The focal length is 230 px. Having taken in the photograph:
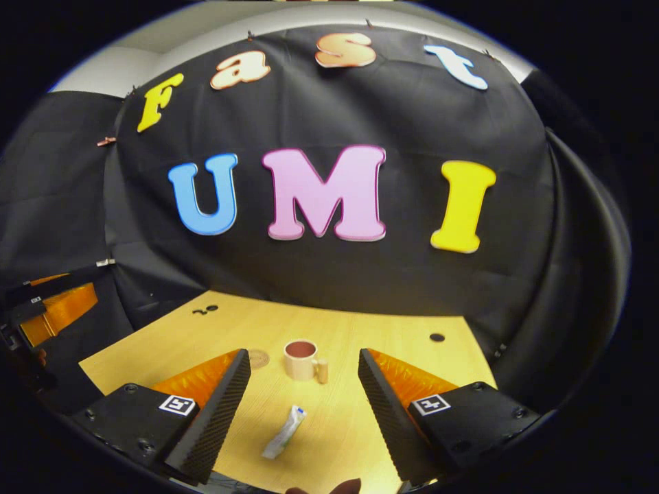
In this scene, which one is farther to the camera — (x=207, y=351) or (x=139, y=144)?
(x=139, y=144)

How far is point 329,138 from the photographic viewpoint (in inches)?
21.84

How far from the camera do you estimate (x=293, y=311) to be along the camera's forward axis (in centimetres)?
77.8

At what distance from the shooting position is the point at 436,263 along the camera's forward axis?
627 mm

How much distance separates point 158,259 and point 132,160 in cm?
56.8

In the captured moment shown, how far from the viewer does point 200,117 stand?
55.5 centimetres

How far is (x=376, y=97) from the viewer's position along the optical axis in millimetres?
486

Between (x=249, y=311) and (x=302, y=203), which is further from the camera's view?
(x=249, y=311)

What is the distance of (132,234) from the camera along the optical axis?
729 millimetres

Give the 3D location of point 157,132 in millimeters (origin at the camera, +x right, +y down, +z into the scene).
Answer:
(-678, -549, 572)

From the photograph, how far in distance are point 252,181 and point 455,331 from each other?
0.849 m

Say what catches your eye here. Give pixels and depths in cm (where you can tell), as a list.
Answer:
- white toothpaste tube (283,432)
- beige cup (303,361): 40.0 cm
- coaster (258,357): 50.6 cm

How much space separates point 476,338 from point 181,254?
1.276 m

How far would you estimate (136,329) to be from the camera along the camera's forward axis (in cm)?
75.8

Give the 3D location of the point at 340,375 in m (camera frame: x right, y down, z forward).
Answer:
(0.035, 0.348, 0.445)

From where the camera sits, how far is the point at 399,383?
91 mm

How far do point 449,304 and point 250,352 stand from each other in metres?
0.664

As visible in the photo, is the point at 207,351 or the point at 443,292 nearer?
the point at 207,351
